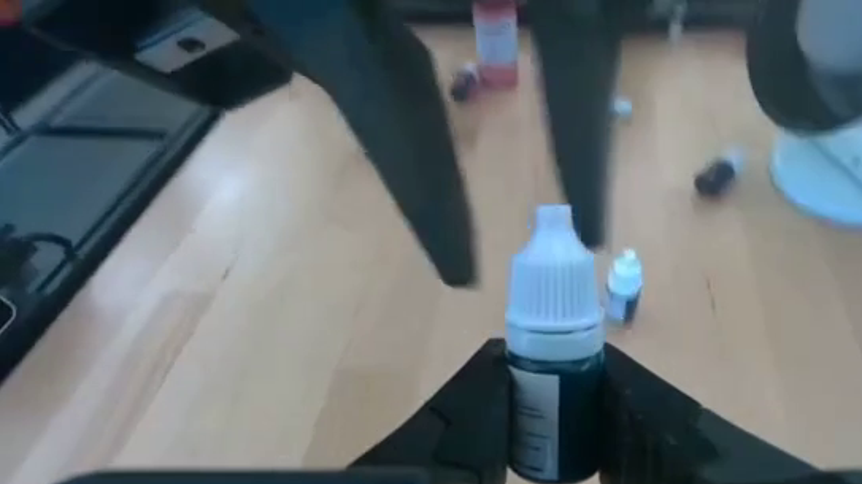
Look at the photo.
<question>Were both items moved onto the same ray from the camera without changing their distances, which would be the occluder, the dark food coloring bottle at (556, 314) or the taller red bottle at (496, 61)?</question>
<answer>The dark food coloring bottle</answer>
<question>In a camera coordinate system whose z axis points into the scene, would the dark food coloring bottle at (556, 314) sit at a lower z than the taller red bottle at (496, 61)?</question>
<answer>Yes</answer>
